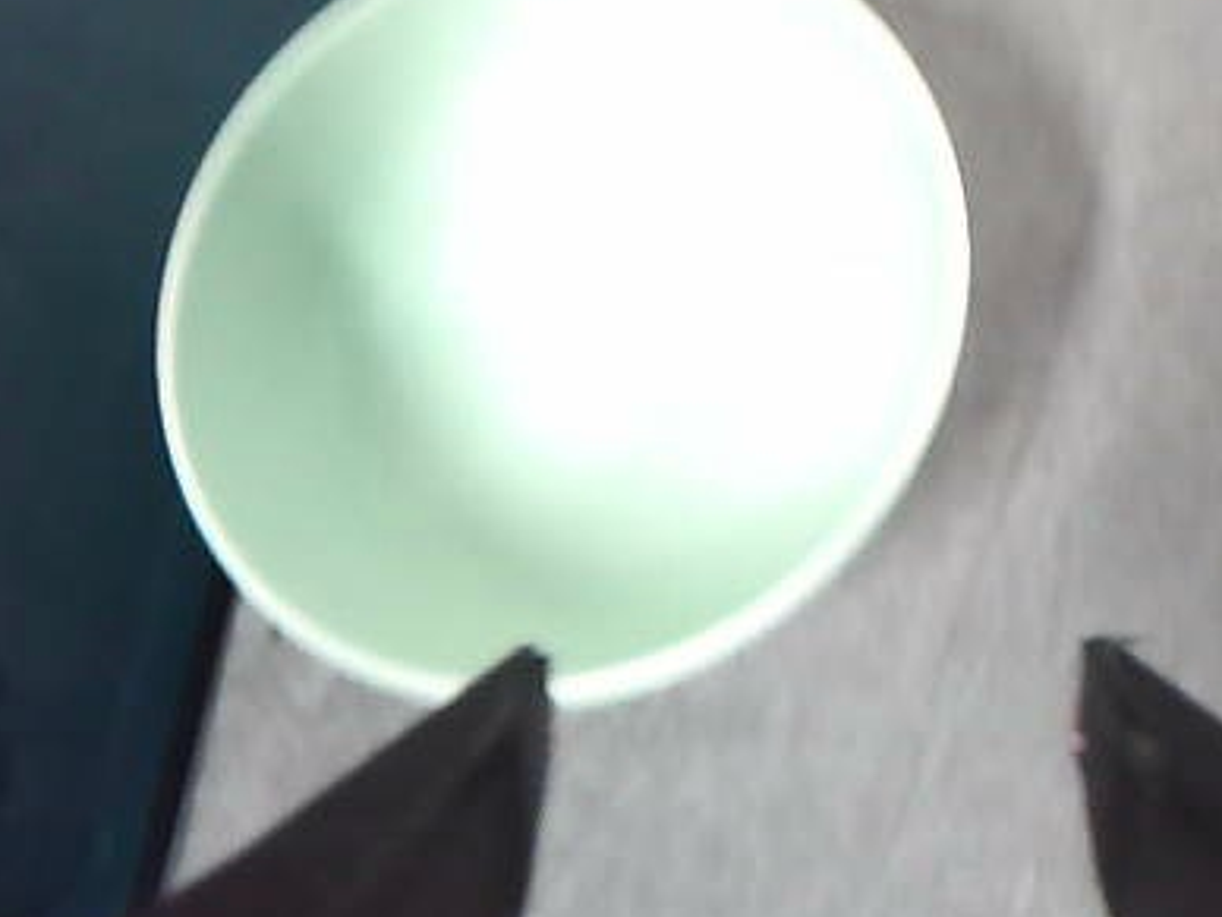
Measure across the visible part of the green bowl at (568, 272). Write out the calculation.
Real size ≈ 13.8 cm
Edge pixels: (162, 302), (965, 302)
Size in the image = 965 - 162 = 803 px
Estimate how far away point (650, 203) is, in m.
0.296
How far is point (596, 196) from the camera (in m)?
0.299
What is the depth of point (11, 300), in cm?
31.0
